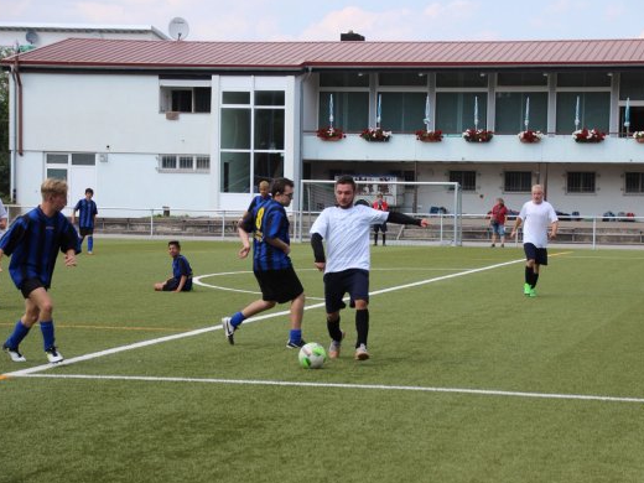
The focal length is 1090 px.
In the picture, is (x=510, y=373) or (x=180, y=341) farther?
(x=180, y=341)

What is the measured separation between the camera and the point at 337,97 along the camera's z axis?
186 feet

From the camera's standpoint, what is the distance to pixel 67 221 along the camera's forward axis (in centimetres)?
1057

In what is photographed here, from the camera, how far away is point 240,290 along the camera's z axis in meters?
19.4

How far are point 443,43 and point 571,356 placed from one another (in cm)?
4897

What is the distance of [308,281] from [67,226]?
1169 centimetres

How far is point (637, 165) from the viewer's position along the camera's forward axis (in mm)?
53716

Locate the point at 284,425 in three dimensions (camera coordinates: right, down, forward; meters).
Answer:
(-0.25, 1.24, 7.36)

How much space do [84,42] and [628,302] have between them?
47.9 m

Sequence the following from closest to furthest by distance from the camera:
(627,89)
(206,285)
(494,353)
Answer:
(494,353) < (206,285) < (627,89)

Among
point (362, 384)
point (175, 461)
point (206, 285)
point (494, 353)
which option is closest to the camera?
point (175, 461)

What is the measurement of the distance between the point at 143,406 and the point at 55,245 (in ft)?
9.76

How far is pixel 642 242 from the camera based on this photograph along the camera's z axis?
141 ft

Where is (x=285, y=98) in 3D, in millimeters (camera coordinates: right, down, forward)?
(-1789, -7008, 53505)

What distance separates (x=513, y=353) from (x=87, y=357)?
424 cm

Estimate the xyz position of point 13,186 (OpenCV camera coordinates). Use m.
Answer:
(-15.63, -2.79, 55.46)

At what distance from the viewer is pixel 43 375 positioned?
9411 millimetres

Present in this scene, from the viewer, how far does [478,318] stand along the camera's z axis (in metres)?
14.5

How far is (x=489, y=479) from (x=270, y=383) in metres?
3.39

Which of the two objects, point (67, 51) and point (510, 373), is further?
point (67, 51)

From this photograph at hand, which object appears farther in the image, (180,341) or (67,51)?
(67,51)

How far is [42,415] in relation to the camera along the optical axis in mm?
7654

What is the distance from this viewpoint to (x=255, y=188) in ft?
175
